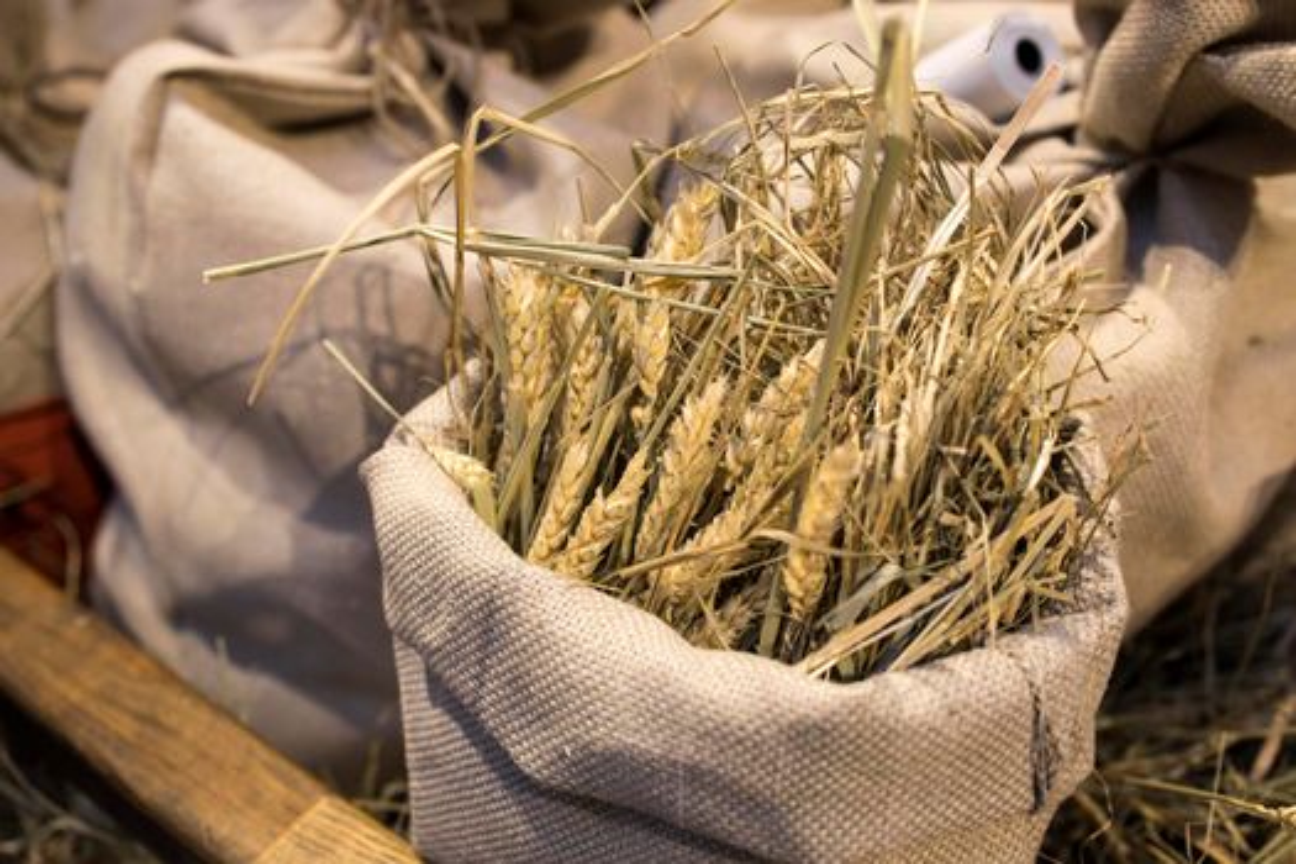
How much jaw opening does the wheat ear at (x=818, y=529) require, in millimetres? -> About 16 mm.
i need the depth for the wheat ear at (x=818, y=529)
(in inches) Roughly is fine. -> About 35 in.
